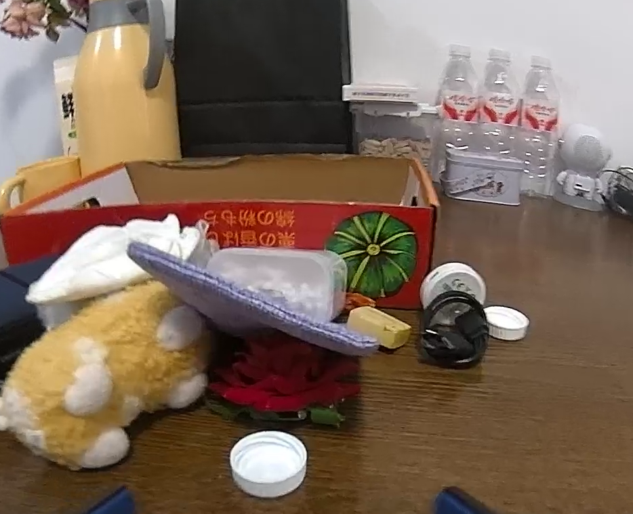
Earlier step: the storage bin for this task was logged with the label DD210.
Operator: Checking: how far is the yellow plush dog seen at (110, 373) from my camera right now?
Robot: 0.184 meters
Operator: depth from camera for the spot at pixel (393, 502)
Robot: 0.171 meters
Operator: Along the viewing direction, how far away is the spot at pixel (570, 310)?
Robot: 0.342 meters
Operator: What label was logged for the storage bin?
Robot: DD210
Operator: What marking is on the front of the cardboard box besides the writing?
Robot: It has a round green shape with lines spreading out from its center.
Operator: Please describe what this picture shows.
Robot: A dark wooden table is cluttered with household items, including a plush toy, an open cardboard box, an artificial-looking flower, a coiled cable and some plastic bottles.
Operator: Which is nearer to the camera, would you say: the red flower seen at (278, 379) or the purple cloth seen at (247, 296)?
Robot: The purple cloth
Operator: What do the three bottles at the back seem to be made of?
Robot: They seem to be made of clear plastic.
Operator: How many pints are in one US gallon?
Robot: There are 8 pints in one US gallon.
